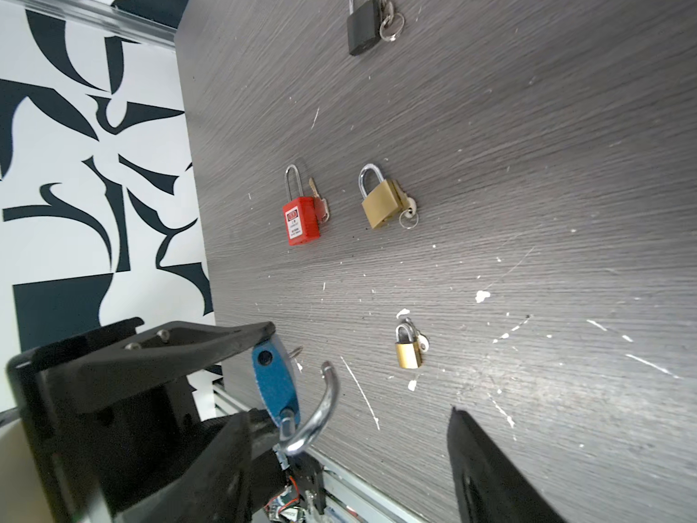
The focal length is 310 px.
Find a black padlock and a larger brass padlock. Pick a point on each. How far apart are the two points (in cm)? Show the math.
Black padlock: at (364, 21), depth: about 26.0 cm
Larger brass padlock: at (385, 203), depth: about 26.4 cm
Difference in the image plane: about 14.4 cm
Depth difference = 26.4 - 26.0 = 0.4 cm
Distance = sqrt(difference in the image plane^2 + depth difference^2) = sqrt(14.4^2 + 0.4^2) = 14.4 cm
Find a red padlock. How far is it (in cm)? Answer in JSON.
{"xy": [300, 214], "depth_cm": 34.5}
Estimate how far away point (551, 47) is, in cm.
17.6
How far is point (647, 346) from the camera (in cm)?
15.8
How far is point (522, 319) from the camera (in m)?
0.202
